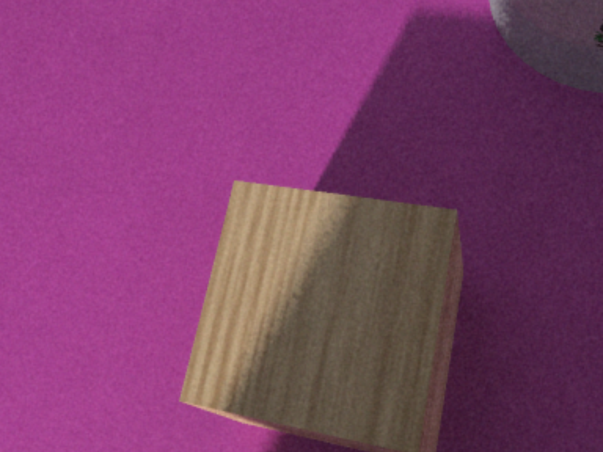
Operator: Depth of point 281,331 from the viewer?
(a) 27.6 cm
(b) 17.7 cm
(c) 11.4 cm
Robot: (c)
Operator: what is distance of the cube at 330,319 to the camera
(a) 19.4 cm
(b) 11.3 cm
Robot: (b)
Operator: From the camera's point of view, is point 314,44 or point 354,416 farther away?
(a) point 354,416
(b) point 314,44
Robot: (b)
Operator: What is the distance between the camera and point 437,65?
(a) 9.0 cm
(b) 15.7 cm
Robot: (b)
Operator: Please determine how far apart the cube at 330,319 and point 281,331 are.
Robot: 0.7 cm
